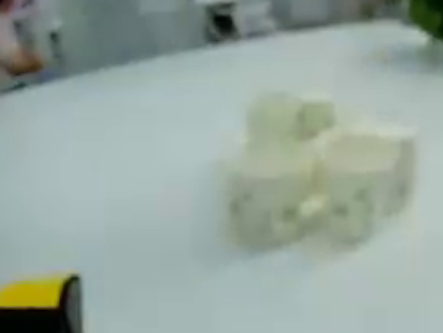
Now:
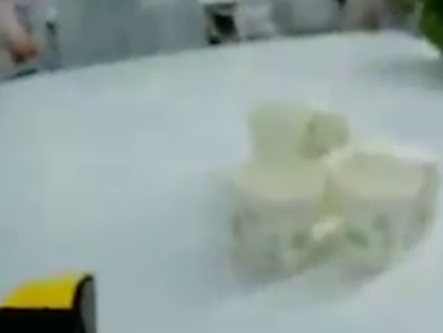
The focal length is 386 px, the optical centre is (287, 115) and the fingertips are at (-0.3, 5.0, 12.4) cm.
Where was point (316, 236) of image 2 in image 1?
[304, 213]
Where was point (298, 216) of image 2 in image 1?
[285, 194]
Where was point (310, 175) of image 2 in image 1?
[299, 158]
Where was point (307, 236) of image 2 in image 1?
[295, 212]
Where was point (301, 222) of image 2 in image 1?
[290, 200]
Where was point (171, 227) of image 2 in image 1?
[174, 216]
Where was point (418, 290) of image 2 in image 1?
[401, 256]
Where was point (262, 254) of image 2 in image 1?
[254, 232]
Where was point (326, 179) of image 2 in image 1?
[314, 161]
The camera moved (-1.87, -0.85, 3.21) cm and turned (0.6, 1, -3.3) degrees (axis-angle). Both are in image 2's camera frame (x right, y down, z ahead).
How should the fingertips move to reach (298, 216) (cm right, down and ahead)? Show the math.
In image 1: (285, 194)
Lens distortion: small
With the camera's turn undone = (285, 194) rotated by (-0.6, -1, 3.3) degrees = (274, 198)
Disparity in x = 274 - 298 = -24 px
Pixels from centre = 274 - 287 = -13 px
Depth = (focal length × move right - pixels from centre × move ahead) / disparity = (386 × (-1.87) - (-13) × 3.21) / (-24) = (-721.82 - (-41.73)) / (-24) = -680.09 / (-24) = 28.3 cm
Right of the camera ≈ 0.8 cm
Down from the camera ≈ 7.6 cm
Offset = (right, down, depth) - fingertips = (0.8, 7.6, 28.3) - (-0.3, 5.0, 12.4) = (1.1, 2.6, 15.9) cm
If I closed now, would that point be between the fingertips? no
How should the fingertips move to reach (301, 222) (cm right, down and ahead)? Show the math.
In image 1: (290, 200)
Lens distortion: small
With the camera's turn undone = (290, 200) rotated by (-0.6, -1, 3.3) degrees = (278, 204)
Disparity in x = 278 - 301 = -23 px
Pixels from centre = 278 - 287 = -9 px
Depth = (focal length × move right - pixels from centre × move ahead) / disparity = (386 × (-1.87) - (-9) × 3.21) / (-23) = (-721.82 - (-28.89)) / (-23) = -692.93 / (-23) = 30.1 cm
Right of the camera ≈ 1.1 cm
Down from the camera ≈ 8.6 cm
Offset = (right, down, depth) - fingertips = (1.1, 8.6, 30.1) - (-0.3, 5.0, 12.4) = (1.4, 3.6, 17.7) cm
If I closed now, would that point be between the fingertips? no
